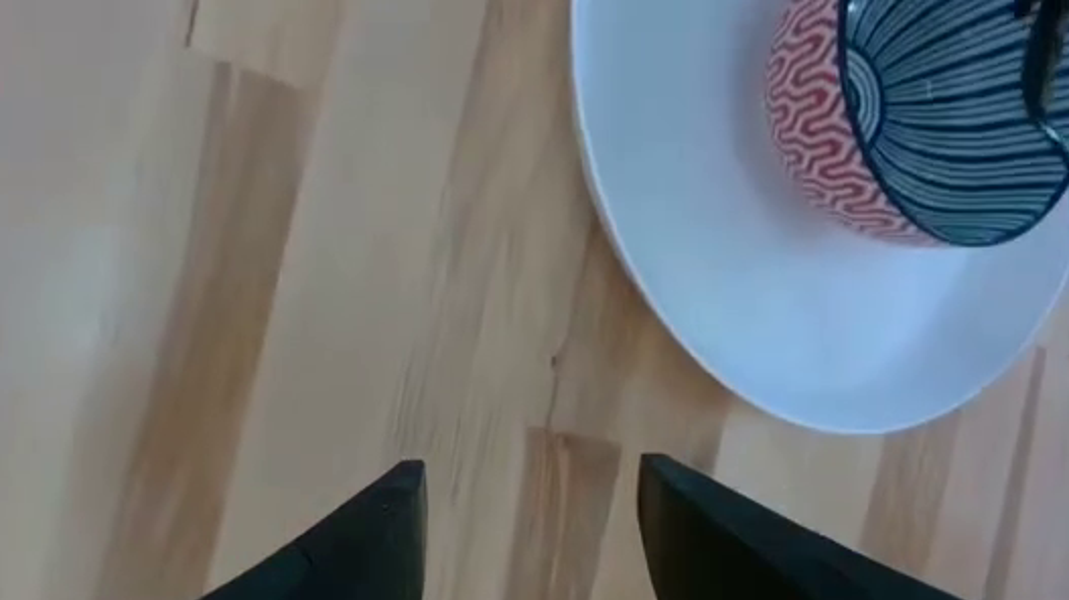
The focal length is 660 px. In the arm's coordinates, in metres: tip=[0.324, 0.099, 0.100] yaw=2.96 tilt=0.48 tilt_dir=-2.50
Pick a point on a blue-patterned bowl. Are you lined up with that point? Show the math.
Blue-patterned bowl: at (919, 155)
Spot straight below the gripper: (392, 431)
Gap right in the image ≈ 0.206 m
Gap up in the image ≈ 0.102 m
Image right, in the arm's axes = (cos(yaw), sin(yaw)) = (cos(2.96), sin(2.96)) = (-0.984, 0.181)
Image up, in the arm's axes = (-sin(yaw), cos(yaw)) = (-0.181, -0.984)
Move = gap right × image right + gap up × image up = 0.206 × (-0.984, 0.181) + 0.102 × (-0.181, -0.984) = (-0.221, -0.063) m
Goal = tip + move = (0.324, 0.099) + (-0.221, -0.063) = (0.103, 0.036) m
Distance to move = √((-0.221)² + (-0.063)²) = 0.230 m
Lined up (within 0.02 m)? 0.230 ≥ 0.02, so no
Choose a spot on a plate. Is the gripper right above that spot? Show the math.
Plate: at (857, 331)
Spot straight below the gripper: (392, 431)
Gap right in the image ≈ 0.197 m
Gap up in the image ≈ 0.034 m
Image right, in the arm's axes = (cos(yaw), sin(yaw)) = (cos(2.96), sin(2.96)) = (-0.984, 0.181)
Image up, in the arm's axes = (-sin(yaw), cos(yaw)) = (-0.181, -0.984)
Move = gap right × image right + gap up × image up = 0.197 × (-0.984, 0.181) + 0.034 × (-0.181, -0.984) = (-0.200, 0.002) m
Goal = tip + move = (0.324, 0.099) + (-0.200, 0.002) = (0.124, 0.101) m
Distance to move = √((-0.200)² + 0.002²) = 0.200 m
Lined up (within 0.02 m)? 0.200 ≥ 0.02, so no
